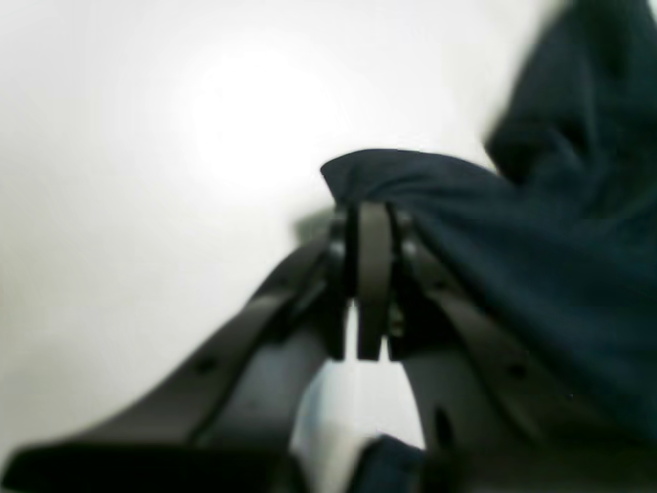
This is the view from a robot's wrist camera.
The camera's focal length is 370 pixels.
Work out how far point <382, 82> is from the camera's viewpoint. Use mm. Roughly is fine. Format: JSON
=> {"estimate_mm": 167}
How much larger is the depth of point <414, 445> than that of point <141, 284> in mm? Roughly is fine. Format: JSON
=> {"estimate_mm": 23}
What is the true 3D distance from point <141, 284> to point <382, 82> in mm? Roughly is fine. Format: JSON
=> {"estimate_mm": 128}
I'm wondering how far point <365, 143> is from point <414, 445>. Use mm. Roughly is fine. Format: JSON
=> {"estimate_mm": 130}
